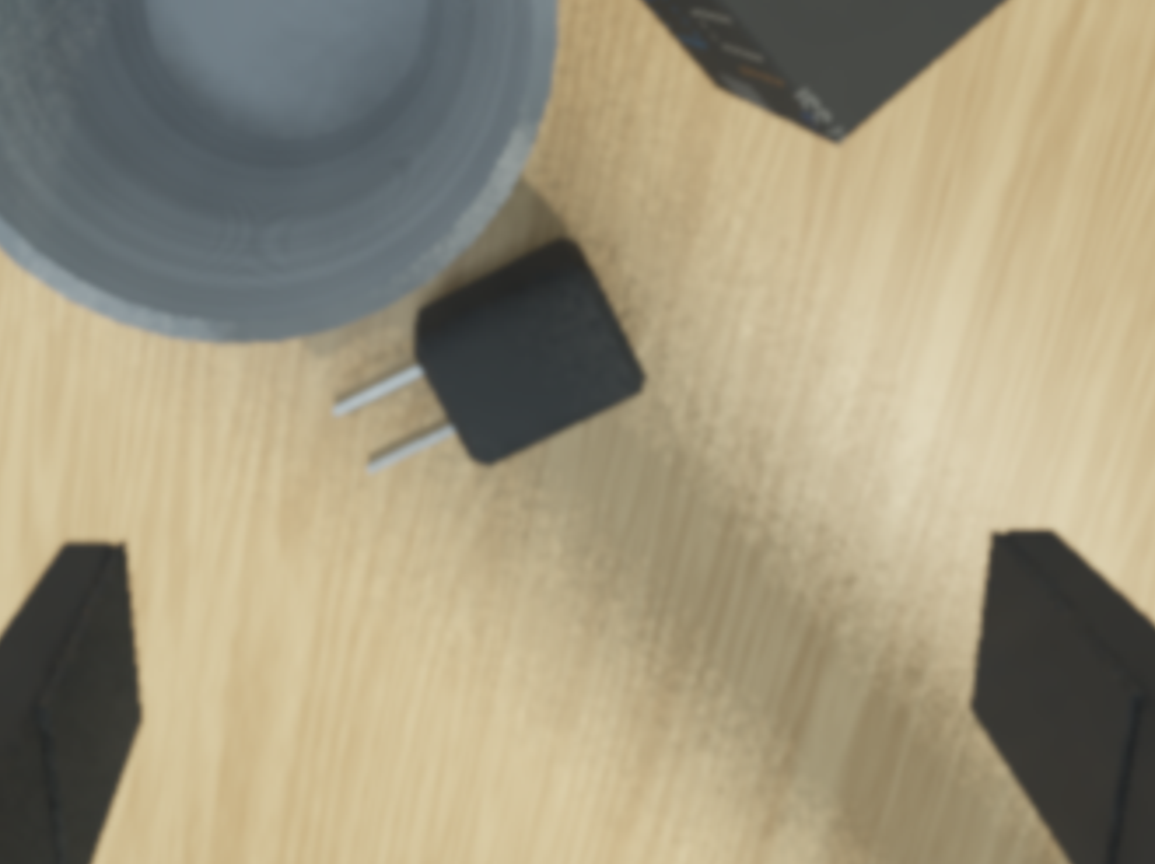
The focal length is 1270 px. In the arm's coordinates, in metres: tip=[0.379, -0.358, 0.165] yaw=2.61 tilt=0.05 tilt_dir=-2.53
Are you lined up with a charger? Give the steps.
Charger: at (512, 358)
Going straight down, the gripper lands at: (490, 317)
Error right in the picture ≈ 0.004 m
Error up in the picture ≈ -0.007 m
Picture right, in the arm's axes = (cos(yaw), sin(yaw)) = (cos(2.61), sin(2.61)) = (-0.862, 0.507)
Picture up, in the arm's axes = (-sin(yaw), cos(yaw)) = (-0.507, -0.862)
Move = error right × picture right + error up × picture up = 0.004 × (-0.862, 0.507) + (-0.007) × (-0.507, -0.862) = (0.000, 0.008) m
Goal = tip + move = (0.379, -0.358) + (0.000, 0.008) = (0.379, -0.350) m
Length of the move = √(0.000² + 0.008²) = 0.008 m
Lined up (within 0.02 m)? 0.008 < 0.02, so yes
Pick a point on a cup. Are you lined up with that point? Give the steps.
Cup: at (222, 5)
Going straight down, the gripper lands at: (490, 317)
Error right in the picture ≈ -0.046 m
Error up in the picture ≈ 0.052 m
Picture right, in the arm's axes = (cos(yaw), sin(yaw)) = (cos(2.61), sin(2.61)) = (-0.862, 0.507)
Picture up, in the arm's axes = (-sin(yaw), cos(yaw)) = (-0.507, -0.862)
Move = error right × picture right + error up × picture up = -0.046 × (-0.862, 0.507) + 0.052 × (-0.507, -0.862) = (0.013, -0.068) m
Goal = tip + move = (0.379, -0.358) + (0.013, -0.068) = (0.392, -0.426) m
Length of the move = √(0.013² + (-0.068)²) = 0.069 m
Lined up (within 0.02 m)? 0.069 ≥ 0.02, so no
